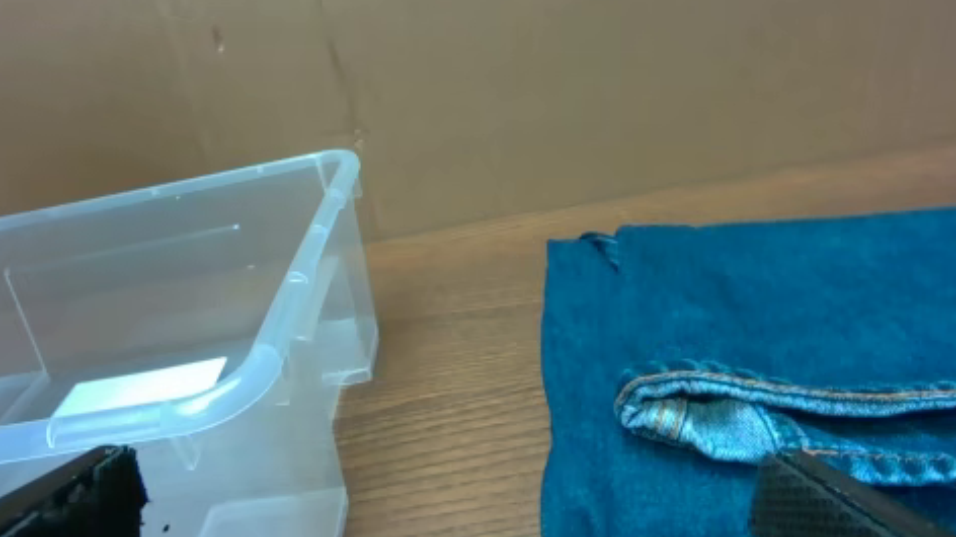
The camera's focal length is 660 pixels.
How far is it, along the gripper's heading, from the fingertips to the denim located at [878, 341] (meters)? 0.192 meters
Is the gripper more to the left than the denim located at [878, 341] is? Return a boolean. true
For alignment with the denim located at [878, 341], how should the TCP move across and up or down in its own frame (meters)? right 0.203 meters and down 0.097 meters
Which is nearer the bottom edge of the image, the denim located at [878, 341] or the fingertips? the fingertips
